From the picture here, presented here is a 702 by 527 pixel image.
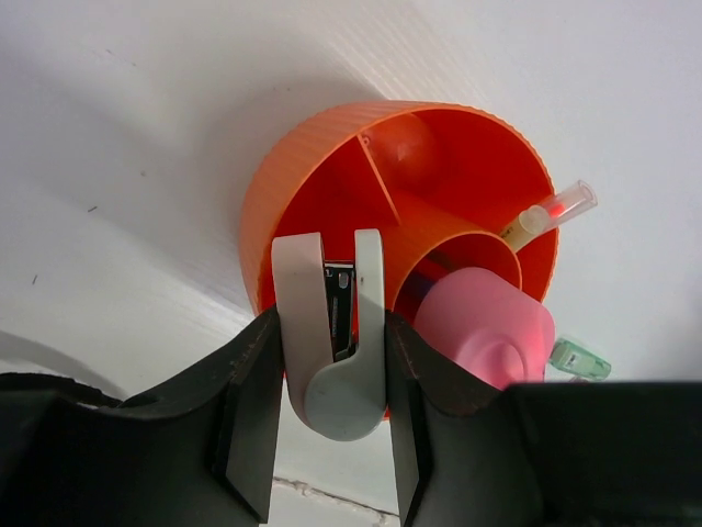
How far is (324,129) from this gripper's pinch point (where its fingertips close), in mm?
88

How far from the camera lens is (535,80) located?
0.29m

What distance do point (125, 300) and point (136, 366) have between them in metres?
0.04

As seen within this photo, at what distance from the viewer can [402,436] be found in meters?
0.09

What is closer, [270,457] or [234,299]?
[270,457]

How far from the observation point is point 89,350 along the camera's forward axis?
238mm

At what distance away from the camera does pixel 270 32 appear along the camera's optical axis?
0.710 feet

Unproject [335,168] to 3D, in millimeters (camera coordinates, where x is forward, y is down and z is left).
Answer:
(219, -48, 10)

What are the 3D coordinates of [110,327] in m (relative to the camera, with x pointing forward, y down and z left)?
(0.238, 0.036, 0.137)

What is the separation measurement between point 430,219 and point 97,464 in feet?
0.48

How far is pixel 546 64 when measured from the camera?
285 mm

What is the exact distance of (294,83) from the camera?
230mm

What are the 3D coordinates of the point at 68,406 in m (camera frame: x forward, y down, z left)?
(0.039, 0.013, 0.026)

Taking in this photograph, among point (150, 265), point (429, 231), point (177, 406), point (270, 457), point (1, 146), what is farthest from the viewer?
point (150, 265)

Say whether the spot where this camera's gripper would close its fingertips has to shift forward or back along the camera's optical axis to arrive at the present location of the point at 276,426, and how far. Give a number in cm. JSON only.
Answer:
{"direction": "back", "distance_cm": 2.9}

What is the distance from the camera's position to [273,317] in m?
0.13

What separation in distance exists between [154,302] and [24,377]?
71 mm

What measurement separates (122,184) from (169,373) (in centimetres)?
11.7

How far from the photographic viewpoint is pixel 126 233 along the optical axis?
0.22 metres

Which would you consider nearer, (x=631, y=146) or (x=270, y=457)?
(x=270, y=457)

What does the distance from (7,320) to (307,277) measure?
0.617 ft

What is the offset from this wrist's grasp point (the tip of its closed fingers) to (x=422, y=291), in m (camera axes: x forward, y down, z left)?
(0.022, -0.008, -0.034)

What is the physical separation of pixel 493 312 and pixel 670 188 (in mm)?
347

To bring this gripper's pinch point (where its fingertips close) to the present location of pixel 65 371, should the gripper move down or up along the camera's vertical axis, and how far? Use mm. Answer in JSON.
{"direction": "down", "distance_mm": 42}

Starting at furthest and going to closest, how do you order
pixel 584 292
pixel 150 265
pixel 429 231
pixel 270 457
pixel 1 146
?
1. pixel 584 292
2. pixel 150 265
3. pixel 1 146
4. pixel 429 231
5. pixel 270 457

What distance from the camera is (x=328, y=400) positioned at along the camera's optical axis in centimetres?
13.0

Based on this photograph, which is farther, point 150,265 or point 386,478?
point 386,478
